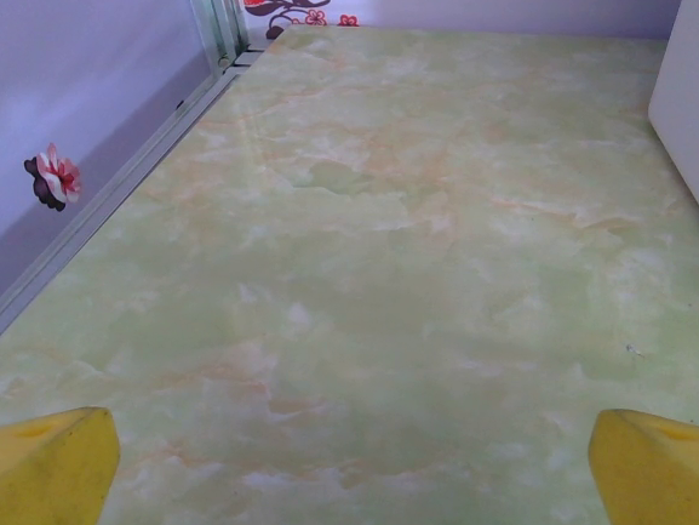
[request] Is pixel (422, 260) nearer to the camera than pixel (462, 167), or the other way round?
[reply] Pixel (422, 260) is nearer.
[request] Hey, which is nearer the camera, pixel (102, 143) or pixel (380, 241)?
[reply] It looks like pixel (380, 241) is nearer.
[request] Is it pixel (98, 149) or pixel (24, 72) that's farther from the camera?
[reply] pixel (98, 149)
